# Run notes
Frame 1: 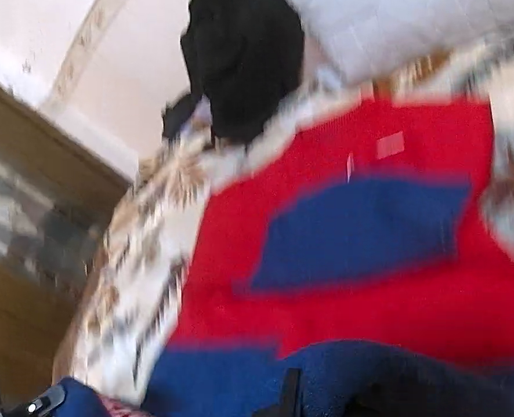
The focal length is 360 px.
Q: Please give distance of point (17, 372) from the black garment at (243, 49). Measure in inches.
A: 47.3 inches
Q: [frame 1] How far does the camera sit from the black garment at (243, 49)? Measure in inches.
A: 24.9 inches
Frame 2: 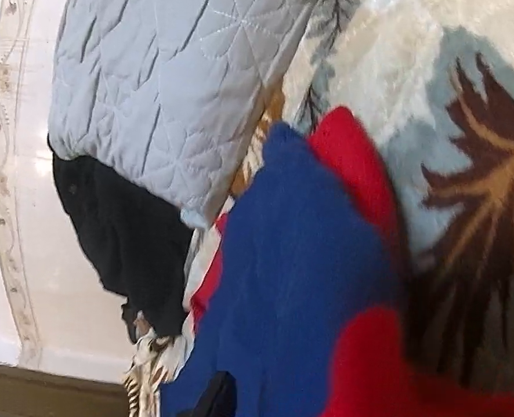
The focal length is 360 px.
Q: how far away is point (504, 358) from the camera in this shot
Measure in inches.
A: 2.9 inches
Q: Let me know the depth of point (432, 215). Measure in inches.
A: 4.6 inches
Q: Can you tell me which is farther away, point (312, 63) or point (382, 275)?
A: Point (312, 63)
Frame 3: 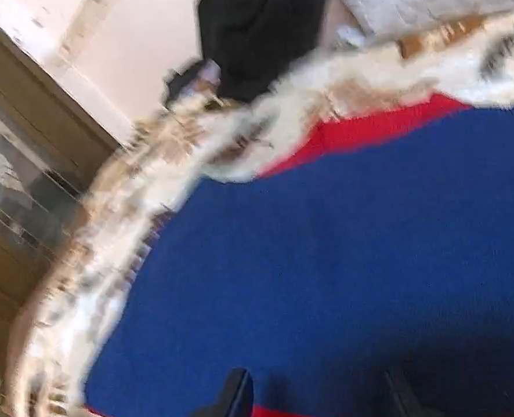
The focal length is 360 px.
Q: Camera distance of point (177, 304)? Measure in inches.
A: 9.4 inches
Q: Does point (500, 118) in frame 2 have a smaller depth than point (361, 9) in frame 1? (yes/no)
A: Yes
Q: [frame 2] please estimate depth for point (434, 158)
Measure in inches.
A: 4.8 inches
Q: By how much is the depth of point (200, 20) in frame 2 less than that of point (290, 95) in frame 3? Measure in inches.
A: 8.7 inches
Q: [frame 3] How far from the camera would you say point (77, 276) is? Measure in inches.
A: 23.2 inches
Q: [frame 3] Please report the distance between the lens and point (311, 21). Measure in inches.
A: 22.3 inches
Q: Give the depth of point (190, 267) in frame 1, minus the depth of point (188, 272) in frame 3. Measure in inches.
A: 7.7 inches
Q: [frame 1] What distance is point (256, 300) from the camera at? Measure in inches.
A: 13.3 inches
